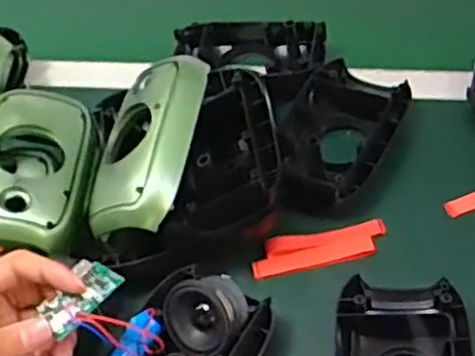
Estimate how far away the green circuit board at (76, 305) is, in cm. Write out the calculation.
Edge pixels: (51, 332), (113, 270)
Physical size ≈ 5.5 cm
Size in the image = √((113 − 51)² + (332 − 270)²) = 88 px
Focal length ≈ 690 px
Distance from the camera = focal length × physical size / size in the image = 690 × 5.5 / 88 = 43.1 cm
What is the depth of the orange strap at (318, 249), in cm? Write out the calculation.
Edge pixels: (256, 261), (385, 234)
Physical size ≈ 11.0 cm
Size in the image = √((385 − 256)² + (261 − 234)²) = 132 px
Distance from the camera = focal length × physical size / size in the image = 690 × 11.0 / 132 = 57.5 cm
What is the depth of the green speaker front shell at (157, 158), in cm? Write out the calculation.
Edge pixels: (174, 56), (123, 229)
Physical size ≈ 14.4 cm
Size in the image = √((174 − 123)² + (229 − 56)²) = 180 px
Distance from the camera = focal length × physical size / size in the image = 690 × 14.4 / 180 = 55.2 cm
